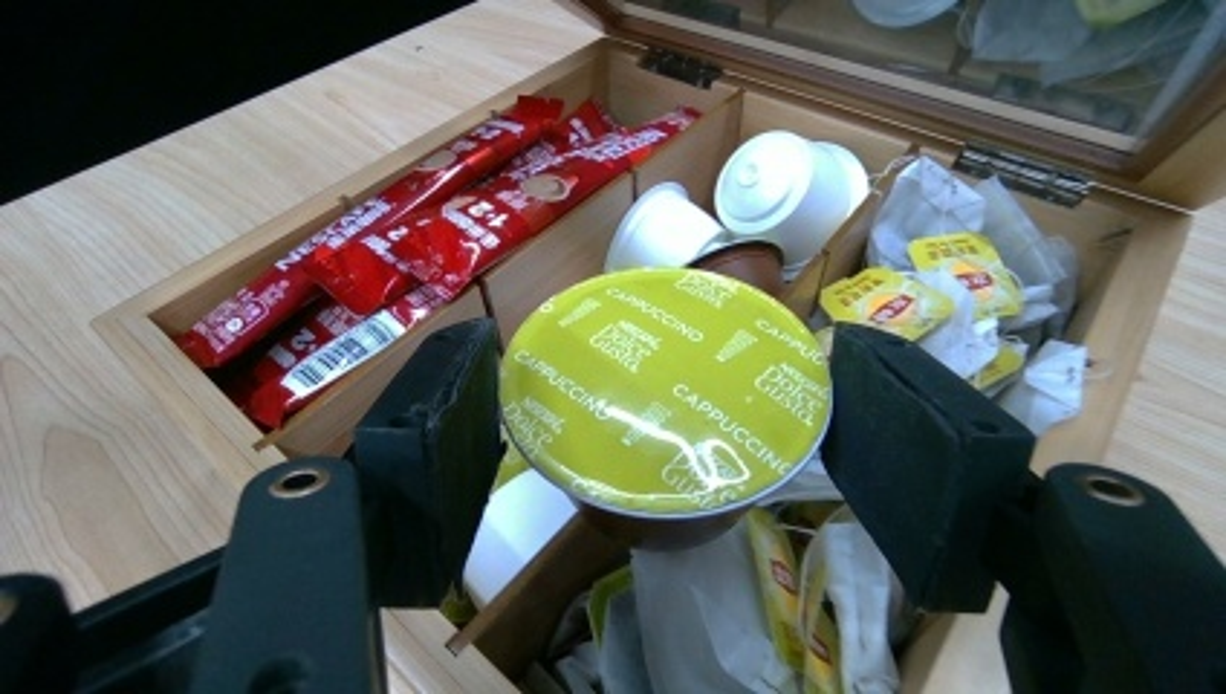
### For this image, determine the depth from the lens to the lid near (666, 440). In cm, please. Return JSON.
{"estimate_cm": 7.9}

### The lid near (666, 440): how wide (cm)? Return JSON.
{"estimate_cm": 4.5}

